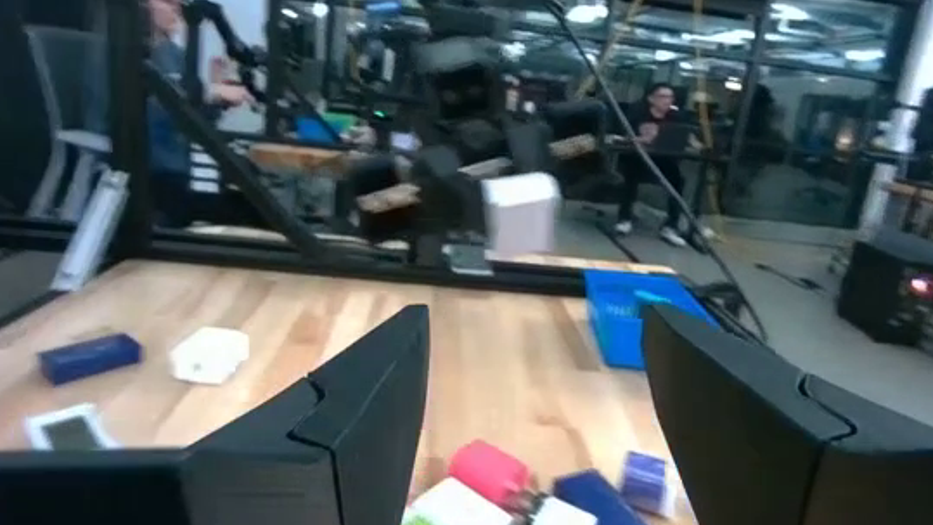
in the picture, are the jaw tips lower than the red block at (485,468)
No.
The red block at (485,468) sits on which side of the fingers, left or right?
Left.
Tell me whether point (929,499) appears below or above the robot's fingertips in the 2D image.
Below.
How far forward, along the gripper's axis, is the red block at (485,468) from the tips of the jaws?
17.5 centimeters.
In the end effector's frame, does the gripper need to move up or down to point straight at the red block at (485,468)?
Down.
